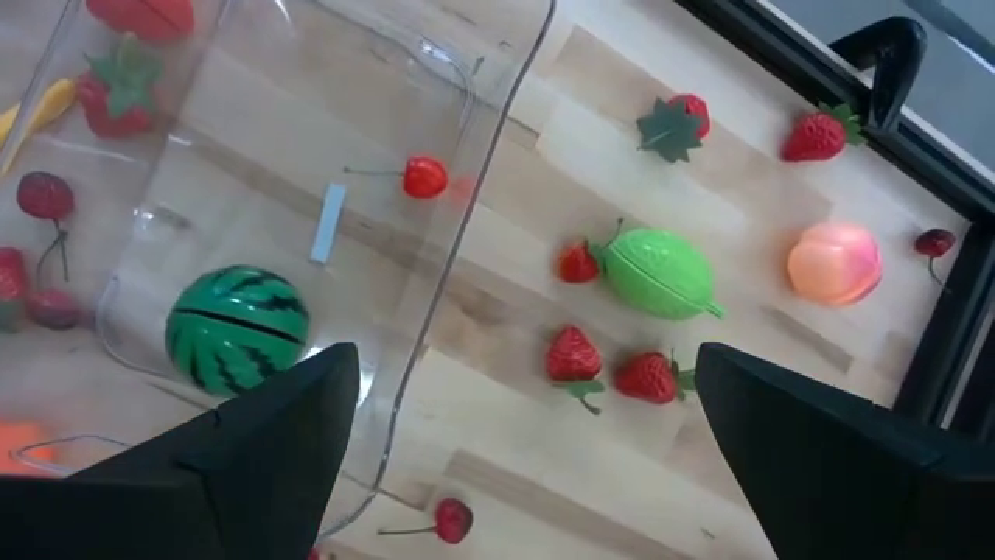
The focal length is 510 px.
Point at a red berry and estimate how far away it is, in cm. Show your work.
Pixel: (47, 201)
Endpoints: (45, 173), (45, 218)
Span in pixels = 218 − 173 = 45 px
Physical span ≈ 2.3 cm
Distance from the camera = focal length × physical span / span in pixels = 510 × 2.3 / 45 = 26.1 cm
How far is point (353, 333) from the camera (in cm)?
28.9
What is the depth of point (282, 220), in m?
0.281
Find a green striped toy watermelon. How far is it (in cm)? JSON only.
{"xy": [237, 324], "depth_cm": 23.3}
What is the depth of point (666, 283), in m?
0.284
